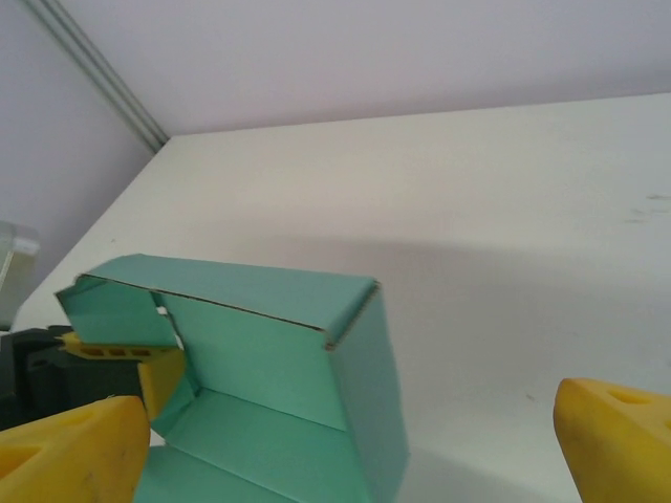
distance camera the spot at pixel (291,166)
54.8 cm

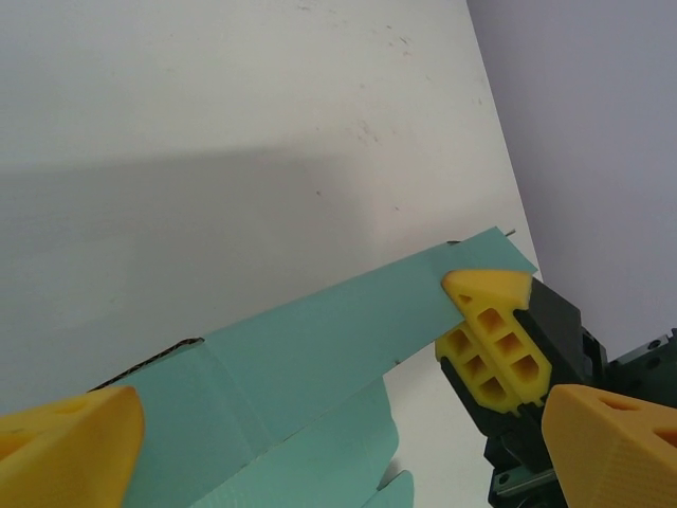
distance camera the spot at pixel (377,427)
32.5 cm

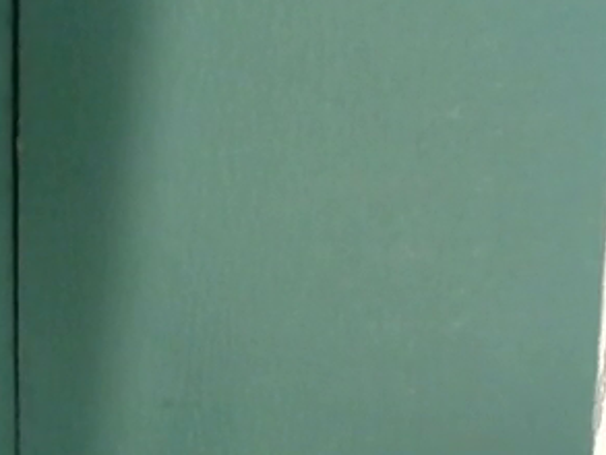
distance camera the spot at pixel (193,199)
5.3 cm

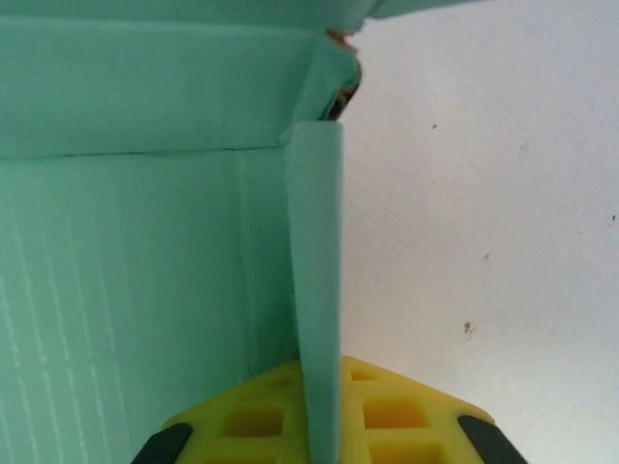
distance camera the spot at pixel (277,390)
7.5 cm

